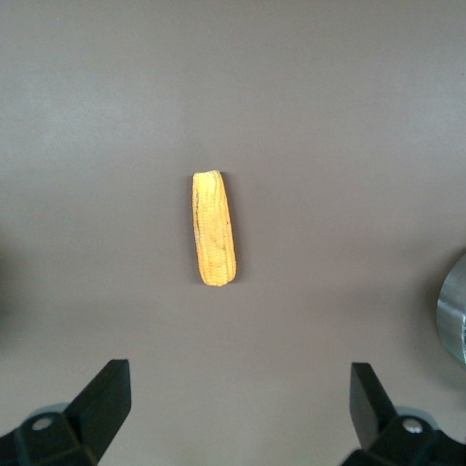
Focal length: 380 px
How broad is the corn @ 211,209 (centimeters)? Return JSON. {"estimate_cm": 4.7}
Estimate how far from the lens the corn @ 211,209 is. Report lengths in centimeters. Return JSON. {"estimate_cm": 48.9}
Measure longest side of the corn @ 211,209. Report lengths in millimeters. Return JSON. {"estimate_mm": 152}
